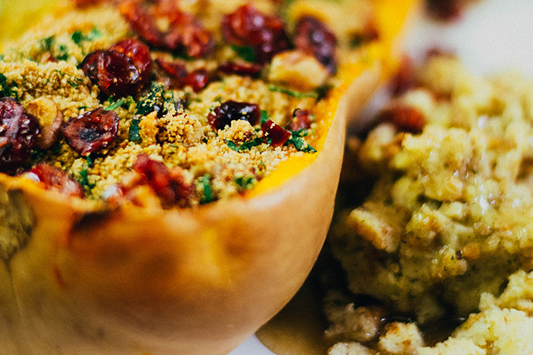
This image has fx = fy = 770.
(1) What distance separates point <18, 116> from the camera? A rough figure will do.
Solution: I'd estimate 16 centimetres.
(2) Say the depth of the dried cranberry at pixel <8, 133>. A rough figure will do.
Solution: Roughly 15 centimetres from the viewpoint.
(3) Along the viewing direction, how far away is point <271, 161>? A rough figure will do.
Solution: Roughly 16 centimetres from the viewpoint.
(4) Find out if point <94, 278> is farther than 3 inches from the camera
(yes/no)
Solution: yes
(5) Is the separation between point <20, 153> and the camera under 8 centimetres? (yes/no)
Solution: no
